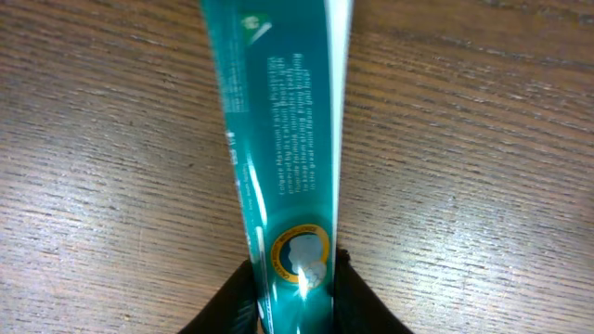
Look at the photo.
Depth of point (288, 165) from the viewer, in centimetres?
around 7 cm
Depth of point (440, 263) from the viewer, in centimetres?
around 10 cm
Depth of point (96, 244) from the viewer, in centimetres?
around 9 cm
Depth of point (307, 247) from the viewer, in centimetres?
around 8 cm
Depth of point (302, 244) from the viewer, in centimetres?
around 8 cm
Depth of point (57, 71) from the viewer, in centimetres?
around 7 cm
